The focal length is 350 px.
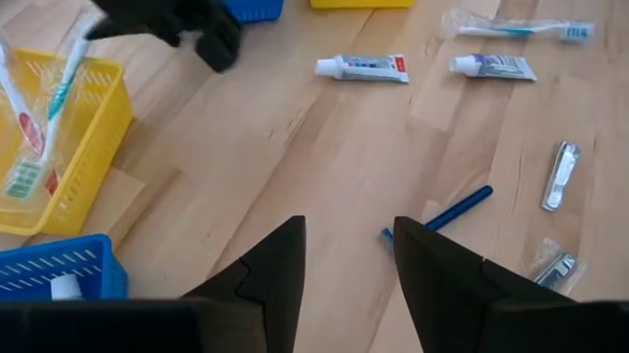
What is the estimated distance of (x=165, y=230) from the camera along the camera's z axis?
0.958 ft

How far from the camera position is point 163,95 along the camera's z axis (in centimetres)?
35.0

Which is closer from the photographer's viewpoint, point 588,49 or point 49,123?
point 49,123

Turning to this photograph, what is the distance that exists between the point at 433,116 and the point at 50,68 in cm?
34.8

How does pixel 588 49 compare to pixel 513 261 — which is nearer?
pixel 513 261

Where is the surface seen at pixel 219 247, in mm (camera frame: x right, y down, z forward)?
(-79, 59, 288)

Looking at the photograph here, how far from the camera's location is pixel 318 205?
308 mm

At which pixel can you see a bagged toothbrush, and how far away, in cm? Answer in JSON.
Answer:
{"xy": [521, 27], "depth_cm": 41.0}

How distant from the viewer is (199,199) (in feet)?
1.001

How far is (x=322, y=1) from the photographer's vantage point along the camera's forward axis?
0.402m

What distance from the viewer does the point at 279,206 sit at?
1.003 feet

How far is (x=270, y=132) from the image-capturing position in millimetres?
338

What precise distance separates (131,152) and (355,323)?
0.248 meters

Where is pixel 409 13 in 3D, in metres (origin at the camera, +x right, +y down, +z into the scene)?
(0.117, -0.201, 0.421)

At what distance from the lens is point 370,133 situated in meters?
0.343

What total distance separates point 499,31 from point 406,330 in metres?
0.358

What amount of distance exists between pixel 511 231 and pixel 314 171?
0.608 feet

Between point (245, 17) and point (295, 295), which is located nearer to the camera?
point (295, 295)
